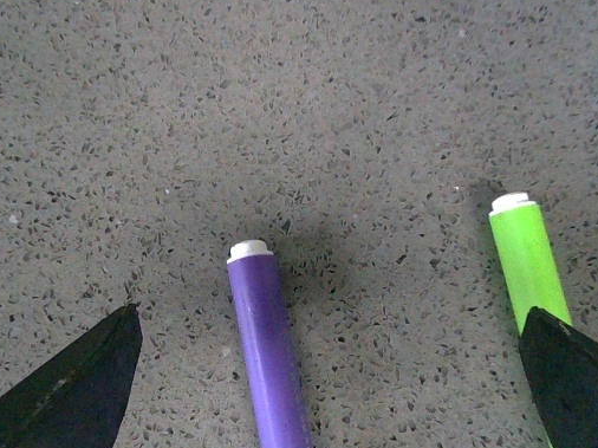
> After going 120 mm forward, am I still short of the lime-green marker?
No
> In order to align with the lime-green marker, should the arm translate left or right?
Right
